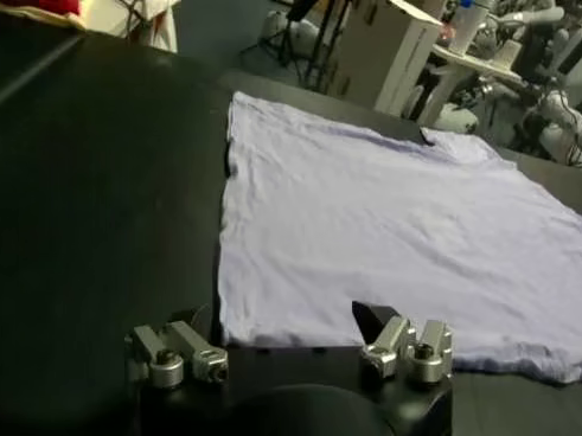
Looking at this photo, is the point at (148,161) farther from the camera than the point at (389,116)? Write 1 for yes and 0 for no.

0

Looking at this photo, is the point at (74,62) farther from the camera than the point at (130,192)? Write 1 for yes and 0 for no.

1

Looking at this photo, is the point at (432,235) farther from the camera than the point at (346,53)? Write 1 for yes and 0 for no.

0

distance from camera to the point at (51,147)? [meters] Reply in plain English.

It's about 0.354 meters away.

